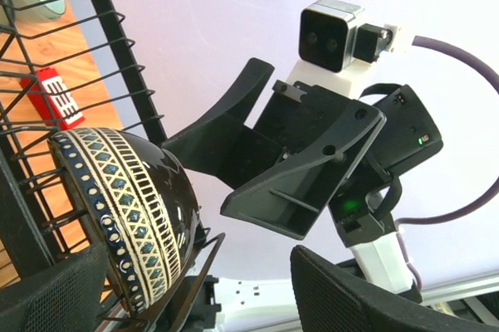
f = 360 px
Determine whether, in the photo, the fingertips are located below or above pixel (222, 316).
In the photo, the fingertips are above pixel (222, 316).
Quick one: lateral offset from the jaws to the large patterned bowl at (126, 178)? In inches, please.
My estimate is 1.3 inches left.
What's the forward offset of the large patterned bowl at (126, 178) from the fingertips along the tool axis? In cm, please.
3.3 centimetres forward.
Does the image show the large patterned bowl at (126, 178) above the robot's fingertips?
Yes.
